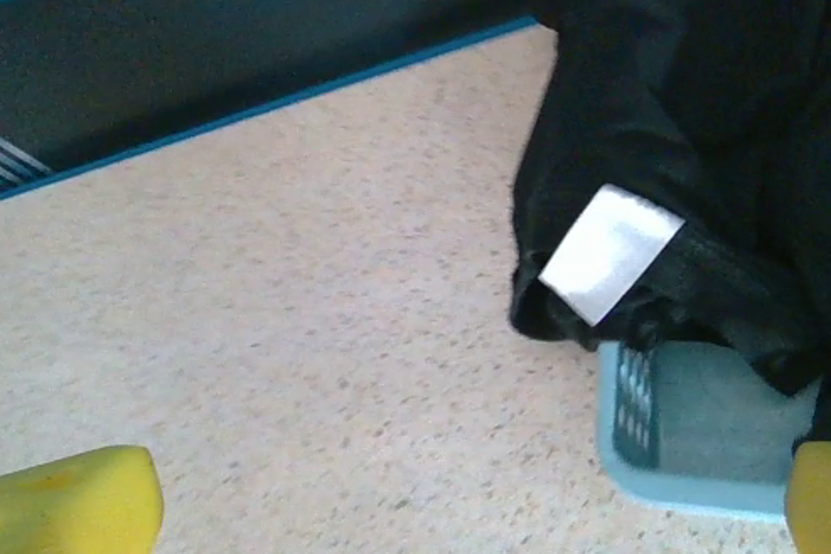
Determine whether the white label is narrower than 20 mm. Answer yes or no. no
The length of the white label is what? Reply in plain English. Measured along its longest side, the white label is about 46 mm.
Along the viewing direction, how far away is the white label? Reply in plain English. From the viewpoint of this photo, the white label is 234 mm away.
